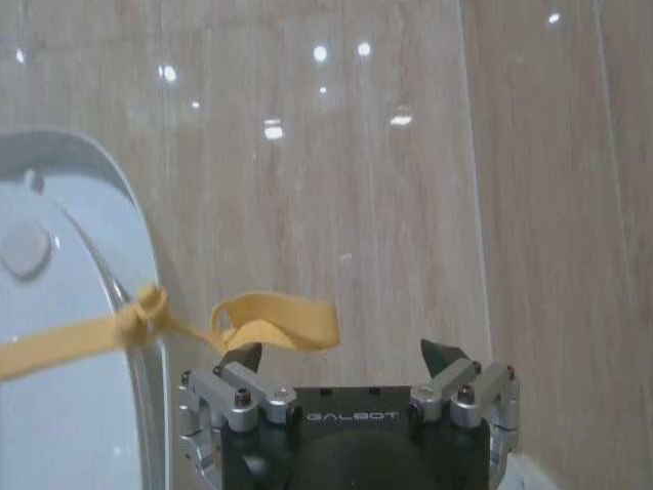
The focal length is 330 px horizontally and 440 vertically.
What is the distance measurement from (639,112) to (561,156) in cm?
8.2

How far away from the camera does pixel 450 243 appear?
418 millimetres

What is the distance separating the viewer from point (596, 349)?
0.266 metres

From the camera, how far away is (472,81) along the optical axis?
1.468 ft

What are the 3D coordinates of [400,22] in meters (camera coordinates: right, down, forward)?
(0.106, -0.239, 0.476)

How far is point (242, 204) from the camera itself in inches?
18.07

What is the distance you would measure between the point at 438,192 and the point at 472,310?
119 mm

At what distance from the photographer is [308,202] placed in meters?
0.449

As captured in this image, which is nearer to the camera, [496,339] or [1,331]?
[1,331]

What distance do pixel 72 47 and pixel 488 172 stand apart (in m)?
0.641

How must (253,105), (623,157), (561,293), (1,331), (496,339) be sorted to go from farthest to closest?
(253,105) > (496,339) > (561,293) > (623,157) > (1,331)

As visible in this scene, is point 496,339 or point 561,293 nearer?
point 561,293

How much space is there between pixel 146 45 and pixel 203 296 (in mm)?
314

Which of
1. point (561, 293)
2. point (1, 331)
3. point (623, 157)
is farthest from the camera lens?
point (561, 293)

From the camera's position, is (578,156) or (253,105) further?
(253,105)

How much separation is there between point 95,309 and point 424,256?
34.7 centimetres

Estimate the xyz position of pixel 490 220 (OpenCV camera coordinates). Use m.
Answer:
(0.206, -0.023, 0.415)

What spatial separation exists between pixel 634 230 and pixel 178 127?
1.699 ft

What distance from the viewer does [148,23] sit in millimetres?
523

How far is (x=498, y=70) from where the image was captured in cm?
41.4

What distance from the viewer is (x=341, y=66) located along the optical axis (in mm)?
475

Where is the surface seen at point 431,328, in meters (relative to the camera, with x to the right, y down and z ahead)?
(0.128, 0.077, 0.405)

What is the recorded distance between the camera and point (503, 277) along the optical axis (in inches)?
15.82
